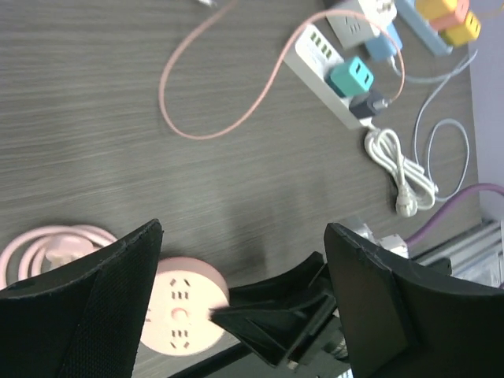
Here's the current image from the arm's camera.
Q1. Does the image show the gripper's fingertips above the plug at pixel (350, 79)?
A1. Nope.

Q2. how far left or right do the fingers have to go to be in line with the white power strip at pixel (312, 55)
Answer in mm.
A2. 81 millimeters right to line up with the white power strip at pixel (312, 55).

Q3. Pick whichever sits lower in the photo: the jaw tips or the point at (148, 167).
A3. In the photo, the jaw tips appear lower than the point at (148, 167).

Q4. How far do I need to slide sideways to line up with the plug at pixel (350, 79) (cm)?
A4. Maybe 12.4 centimeters right.

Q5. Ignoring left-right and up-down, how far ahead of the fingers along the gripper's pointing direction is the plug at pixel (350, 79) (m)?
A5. Estimated 0.258 meters.

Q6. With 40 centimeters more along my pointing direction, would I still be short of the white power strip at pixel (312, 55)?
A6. Nope.

